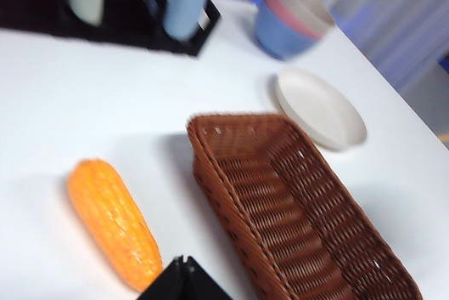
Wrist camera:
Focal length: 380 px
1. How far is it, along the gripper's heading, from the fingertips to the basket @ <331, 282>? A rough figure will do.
25 cm
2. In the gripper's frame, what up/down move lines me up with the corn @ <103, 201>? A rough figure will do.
Down 5 cm
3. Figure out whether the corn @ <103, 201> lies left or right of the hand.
Left
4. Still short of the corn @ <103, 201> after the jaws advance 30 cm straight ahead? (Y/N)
N
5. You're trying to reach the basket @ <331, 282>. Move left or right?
Right
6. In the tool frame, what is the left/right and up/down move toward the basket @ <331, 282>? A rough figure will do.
Right 16 cm, down 17 cm
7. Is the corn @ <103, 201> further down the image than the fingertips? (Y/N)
N
